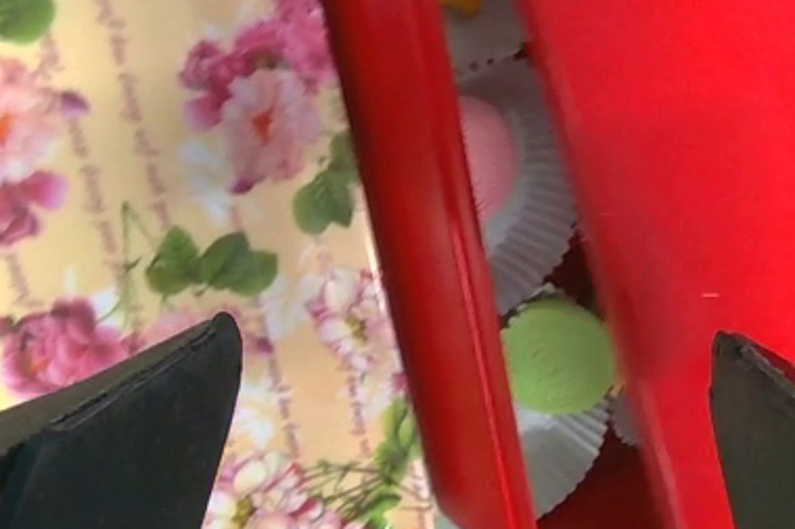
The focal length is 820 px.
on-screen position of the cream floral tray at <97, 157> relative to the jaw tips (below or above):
above
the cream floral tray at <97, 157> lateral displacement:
left 10cm
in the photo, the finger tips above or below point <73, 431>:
above
